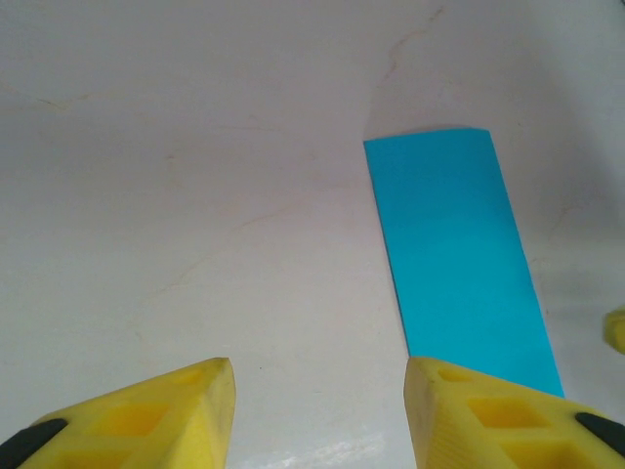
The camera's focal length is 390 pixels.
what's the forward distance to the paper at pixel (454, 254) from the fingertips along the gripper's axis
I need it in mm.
135 mm
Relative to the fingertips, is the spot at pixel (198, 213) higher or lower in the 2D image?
higher
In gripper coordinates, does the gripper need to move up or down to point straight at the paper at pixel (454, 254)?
down
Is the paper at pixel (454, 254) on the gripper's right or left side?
right
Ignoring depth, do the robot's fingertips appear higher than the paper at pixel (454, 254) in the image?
no
